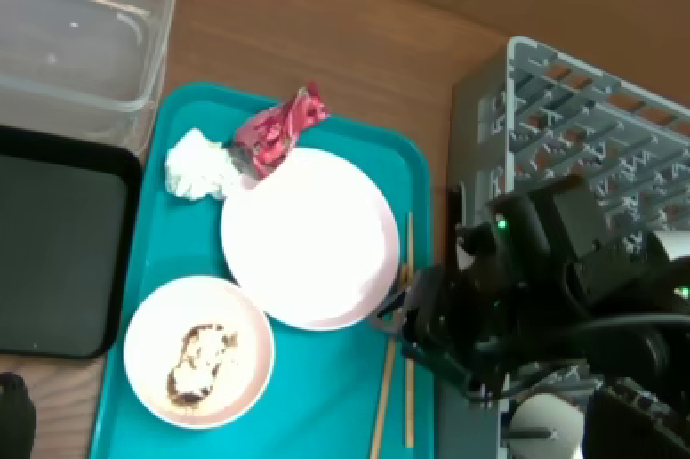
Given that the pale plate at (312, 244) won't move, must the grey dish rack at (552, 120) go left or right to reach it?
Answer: Left
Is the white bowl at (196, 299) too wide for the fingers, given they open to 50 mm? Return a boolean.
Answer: True
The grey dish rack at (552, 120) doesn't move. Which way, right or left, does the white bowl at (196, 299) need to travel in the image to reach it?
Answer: Right
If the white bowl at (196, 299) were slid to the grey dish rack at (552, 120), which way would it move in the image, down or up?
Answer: Up
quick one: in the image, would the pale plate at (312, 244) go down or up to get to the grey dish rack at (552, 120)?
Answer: Up
